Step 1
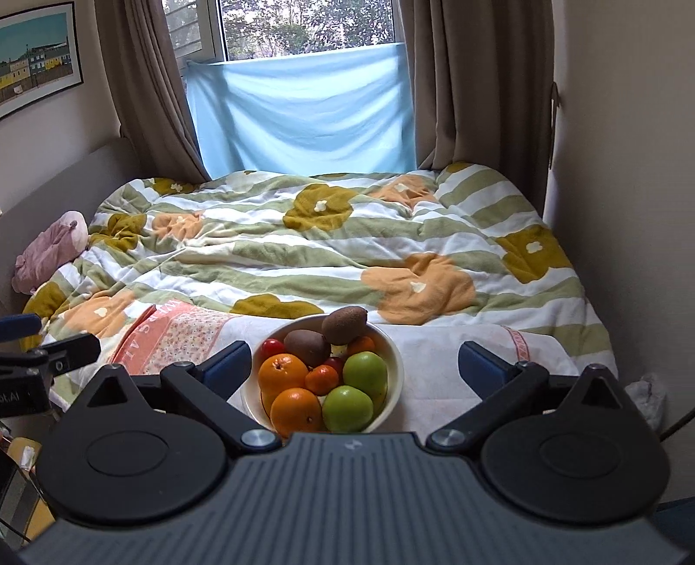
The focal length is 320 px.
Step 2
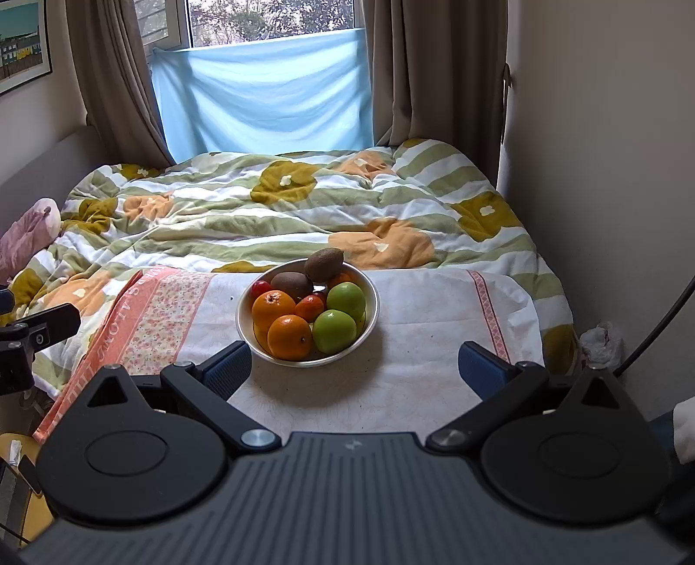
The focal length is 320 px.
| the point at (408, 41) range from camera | 101.7 cm |
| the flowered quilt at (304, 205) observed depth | 101.1 cm |
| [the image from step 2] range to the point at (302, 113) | 149.7 cm |
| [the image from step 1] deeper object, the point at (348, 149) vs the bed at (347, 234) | the point at (348, 149) |
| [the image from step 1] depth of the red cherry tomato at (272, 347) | 40.5 cm |
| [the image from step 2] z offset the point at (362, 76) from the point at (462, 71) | 21.8 cm |
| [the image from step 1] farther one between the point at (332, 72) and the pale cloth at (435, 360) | the point at (332, 72) |
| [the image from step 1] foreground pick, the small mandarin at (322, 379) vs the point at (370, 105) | the small mandarin at (322, 379) |
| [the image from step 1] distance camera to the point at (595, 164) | 82.7 cm |
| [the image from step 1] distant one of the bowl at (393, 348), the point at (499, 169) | the point at (499, 169) |
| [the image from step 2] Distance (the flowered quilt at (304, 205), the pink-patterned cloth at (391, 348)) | 69.7 cm |
